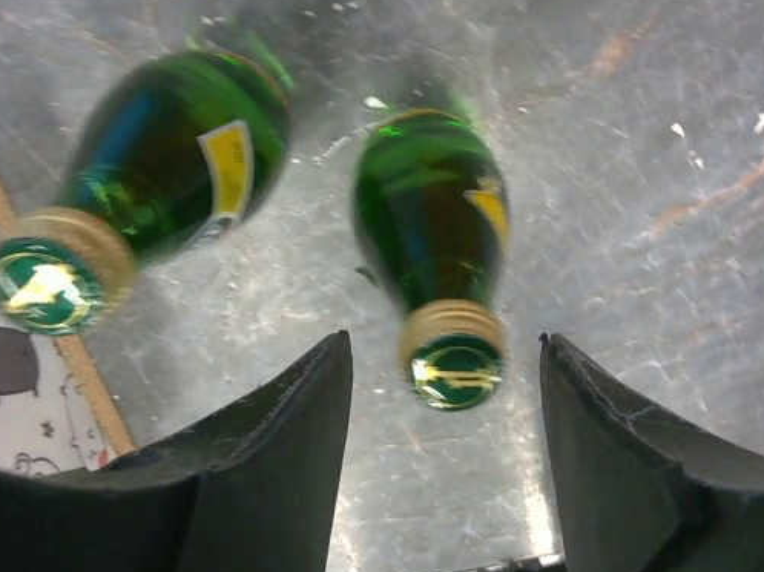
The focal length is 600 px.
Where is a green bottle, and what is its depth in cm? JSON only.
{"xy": [430, 193], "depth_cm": 20.9}
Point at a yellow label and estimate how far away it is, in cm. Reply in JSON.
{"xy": [488, 200], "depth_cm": 21.9}
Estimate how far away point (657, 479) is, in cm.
6.6
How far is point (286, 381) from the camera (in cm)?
11.0
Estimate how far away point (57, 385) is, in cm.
32.4
